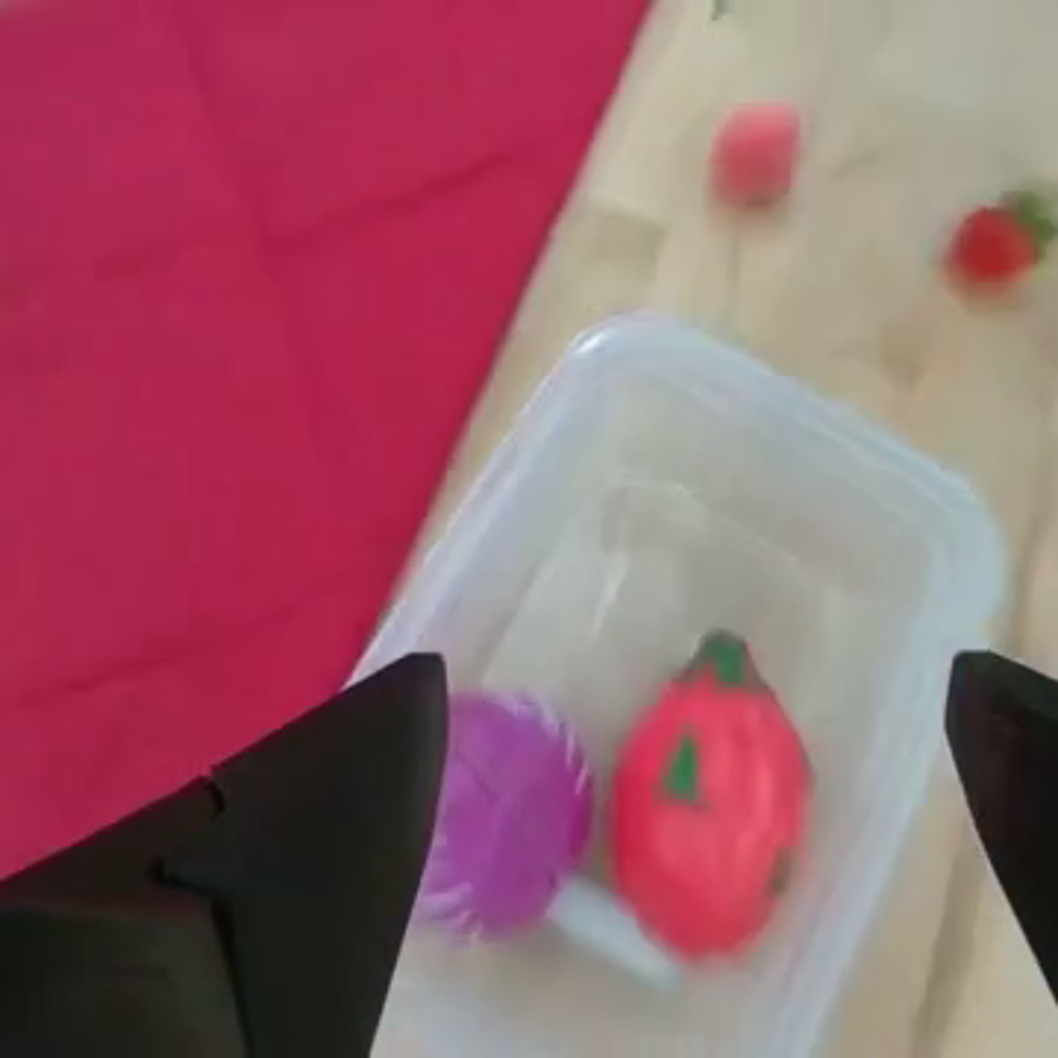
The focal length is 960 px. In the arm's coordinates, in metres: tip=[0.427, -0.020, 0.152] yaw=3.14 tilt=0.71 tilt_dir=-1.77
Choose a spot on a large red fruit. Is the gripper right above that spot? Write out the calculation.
Large red fruit: at (712, 783)
Going straight down, the gripper lands at: (582, 791)
Error right in the image ≈ 0.028 m
Error up in the image ≈ 0.002 m
Image right, in the arm's axes = (cos(yaw), sin(yaw)) = (cos(3.14), sin(3.14)) = (-1.000, 0.002)
Image up, in the arm's axes = (-sin(yaw), cos(yaw)) = (-0.002, -1.000)
Move = error right × image right + error up × image up = 0.028 × (-1.000, 0.002) + 0.002 × (-0.002, -1.000) = (-0.028, -0.002) m
Target = tip + move = (0.427, -0.020) + (-0.028, -0.002) = (0.399, -0.022) m
Length of the move = √((-0.028)² + (-0.002)²) = 0.028 m
Lined up (within 0.02 m)? 0.028 ≥ 0.02, so no
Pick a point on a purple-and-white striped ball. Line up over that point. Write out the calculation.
Purple-and-white striped ball: at (515, 777)
Going straight down, the gripper lands at: (582, 791)
Error right in the image ≈ -0.016 m
Error up in the image ≈ 0.003 m
Image right, in the arm's axes = (cos(yaw), sin(yaw)) = (cos(3.14), sin(3.14)) = (-1.000, 0.002)
Image up, in the arm's axes = (-sin(yaw), cos(yaw)) = (-0.002, -1.000)
Move = error right × image right + error up × image up = -0.016 × (-1.000, 0.002) + 0.003 × (-0.002, -1.000) = (0.016, -0.003) m
Target = tip + move = (0.427, -0.020) + (0.016, -0.003) = (0.443, -0.023) m
Length of the move = √(0.016² + (-0.003)²) = 0.016 m
Lined up before the move (within 0.02 m)? 0.016 < 0.02, so yes
